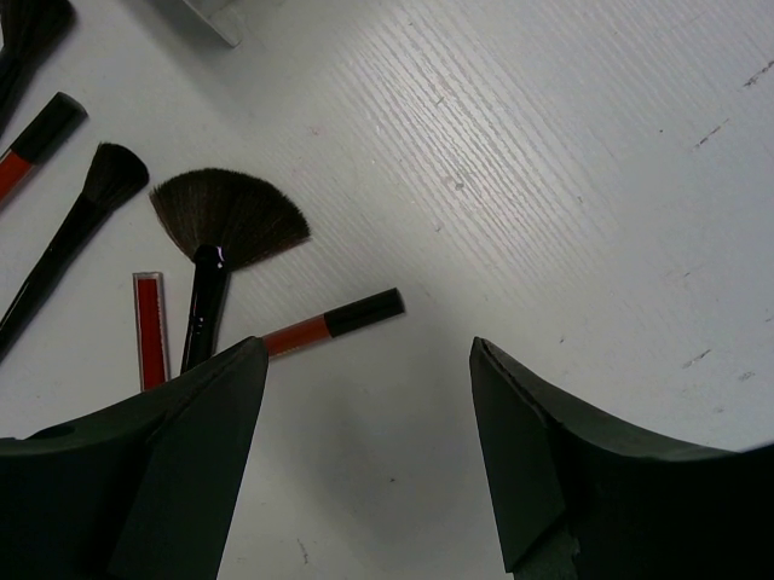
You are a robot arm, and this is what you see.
Q1. Side offset from my fingertips to the fan brush seen at <36, 24>?
[A] right: 16.7 centimeters
[B] left: 16.7 centimeters
A1. [B] left: 16.7 centimeters

Q2. Which way, and how far, should the hand shift sideways to be centered on the black cap seen at <55, 123>?
[A] left: 16.2 centimeters
[B] right: 16.2 centimeters
A2. [A] left: 16.2 centimeters

Q3. Is the gap between the fingertips and the long black brush seen at <230, 220> smaller than 30 centimeters?
[A] Yes
[B] No
A3. [A] Yes

